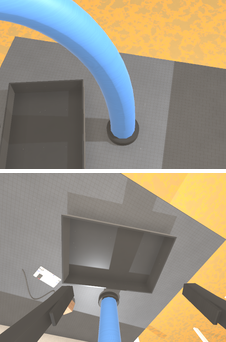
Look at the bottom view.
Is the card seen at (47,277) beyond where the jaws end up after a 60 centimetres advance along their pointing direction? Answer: No.
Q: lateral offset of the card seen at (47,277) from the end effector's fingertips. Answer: Left: 269 millimetres.
